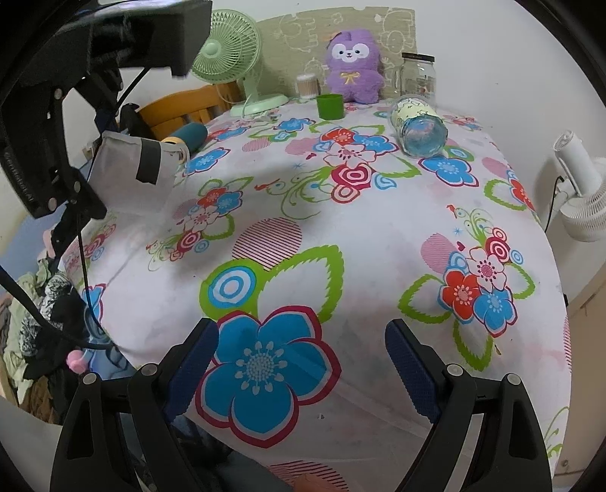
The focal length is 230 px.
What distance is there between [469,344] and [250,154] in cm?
34.6

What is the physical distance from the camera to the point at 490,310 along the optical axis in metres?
0.118

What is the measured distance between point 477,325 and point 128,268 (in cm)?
31.6

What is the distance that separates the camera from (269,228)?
0.202m

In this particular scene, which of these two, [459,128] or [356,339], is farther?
[459,128]

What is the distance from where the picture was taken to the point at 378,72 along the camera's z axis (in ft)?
1.438

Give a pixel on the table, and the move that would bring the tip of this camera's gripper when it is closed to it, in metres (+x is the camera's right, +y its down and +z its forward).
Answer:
[360, 235], offset (0.045, -0.055, 0.051)

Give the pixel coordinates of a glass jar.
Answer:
[419, 127]

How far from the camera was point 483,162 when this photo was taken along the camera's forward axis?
23.6 centimetres

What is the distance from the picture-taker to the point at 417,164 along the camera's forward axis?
23.9 centimetres

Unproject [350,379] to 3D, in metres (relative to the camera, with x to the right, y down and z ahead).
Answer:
(0.027, 0.066, 0.114)

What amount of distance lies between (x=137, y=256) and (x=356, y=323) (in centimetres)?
23.4

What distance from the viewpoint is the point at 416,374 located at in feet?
0.244

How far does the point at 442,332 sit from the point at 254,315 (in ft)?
0.400

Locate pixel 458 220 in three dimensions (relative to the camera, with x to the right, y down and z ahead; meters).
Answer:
(0.142, -0.034, 0.174)

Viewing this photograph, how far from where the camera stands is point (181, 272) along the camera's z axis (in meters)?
0.185

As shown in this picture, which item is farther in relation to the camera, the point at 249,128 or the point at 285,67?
the point at 285,67

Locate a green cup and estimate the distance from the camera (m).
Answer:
(330, 106), 0.357 m

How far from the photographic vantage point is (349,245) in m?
0.175

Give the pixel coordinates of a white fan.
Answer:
(580, 189)

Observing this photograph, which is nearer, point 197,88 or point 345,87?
point 345,87

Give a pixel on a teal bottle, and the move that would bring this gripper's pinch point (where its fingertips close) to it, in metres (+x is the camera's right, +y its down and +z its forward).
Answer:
[189,134], offset (-0.210, -0.267, 0.225)
